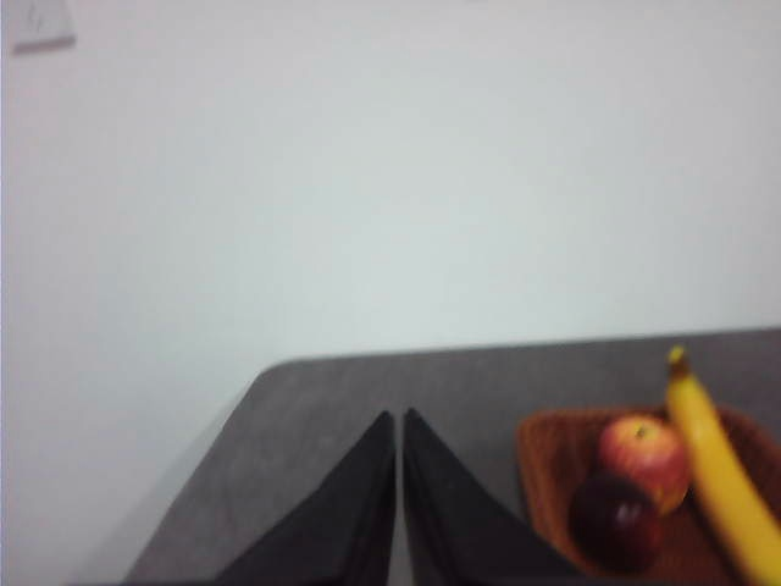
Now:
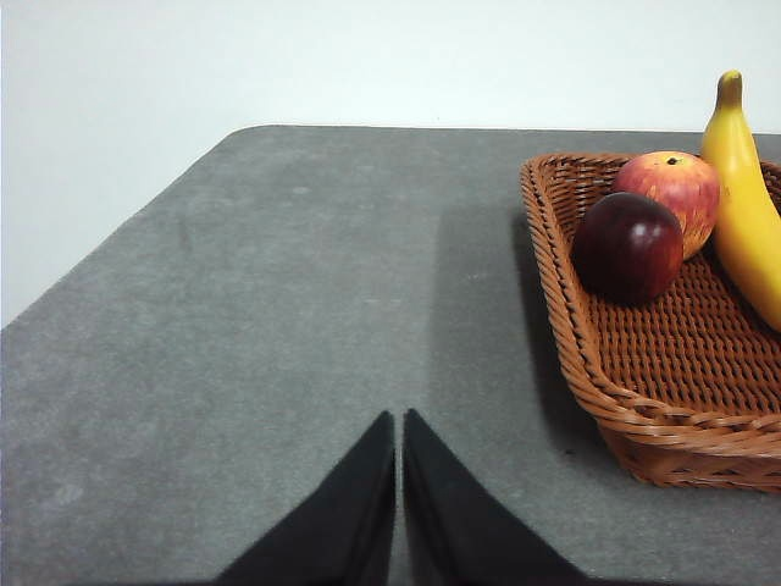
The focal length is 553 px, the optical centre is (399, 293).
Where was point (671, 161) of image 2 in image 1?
[640, 433]
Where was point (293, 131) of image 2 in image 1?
[314, 364]
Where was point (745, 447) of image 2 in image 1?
out of view
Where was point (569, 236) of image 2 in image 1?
[567, 489]
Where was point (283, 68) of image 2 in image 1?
[303, 316]
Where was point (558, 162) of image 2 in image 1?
[546, 423]
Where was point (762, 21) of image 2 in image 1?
[707, 243]
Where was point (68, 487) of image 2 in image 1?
out of view
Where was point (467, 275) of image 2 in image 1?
hidden
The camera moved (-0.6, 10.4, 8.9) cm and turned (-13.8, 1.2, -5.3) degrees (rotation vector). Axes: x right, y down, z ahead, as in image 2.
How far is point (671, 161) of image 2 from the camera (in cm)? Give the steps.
In image 1: (640, 433)
Lens distortion: small
Corrected for the turn = (640, 433) rotated by (13.8, -1.2, 5.3) degrees = (611, 317)
Disparity in y = 317 - 161 = 156 px
Pixels from centre = 317 - 293 = 24 px
Depth = (focal length * move down - pixels from centre * move ahead) / disparity = (553 * 10.4 - 24 * 8.9) / 156 = (5751.2 - 213.6) / 156 = 5537.6 / 156 = 35.5 cm
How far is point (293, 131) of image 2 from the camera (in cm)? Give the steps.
In image 1: (314, 364)
Lens distortion: small
Corrected for the turn = (314, 364) rotated by (13.8, -1.2, 5.3) degrees = (302, 222)
Disparity in y = 222 - 131 = 91 px
Pixels from centre = 222 - 293 = -71 px
Depth = (focal length * move down - pixels from centre * move ahead) / disparity = (553 * 10.4 - (-71) * 8.9) / 91 = (5751.2 - (-631.9)) / 91 = 6383.1 / 91 = 70.1 cm
